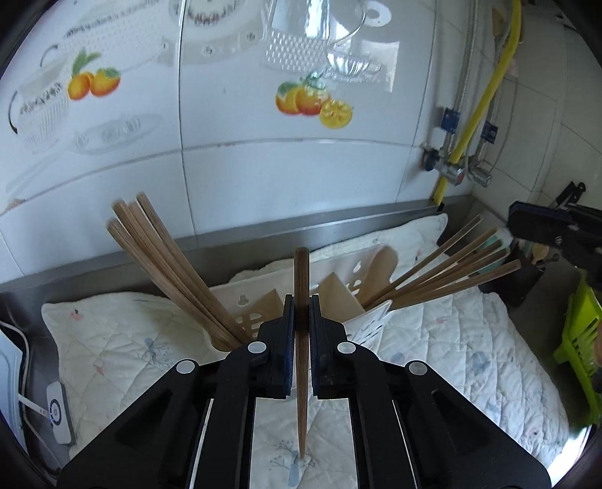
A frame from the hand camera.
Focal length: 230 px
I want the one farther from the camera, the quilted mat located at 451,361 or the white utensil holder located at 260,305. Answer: The quilted mat
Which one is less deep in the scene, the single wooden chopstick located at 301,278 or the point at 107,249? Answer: The single wooden chopstick located at 301,278
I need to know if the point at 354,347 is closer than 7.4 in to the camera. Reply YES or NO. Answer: YES
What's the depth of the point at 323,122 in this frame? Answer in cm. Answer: 25 cm
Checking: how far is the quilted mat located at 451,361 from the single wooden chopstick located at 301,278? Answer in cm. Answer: 32 cm
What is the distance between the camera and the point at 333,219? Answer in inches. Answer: 13 in
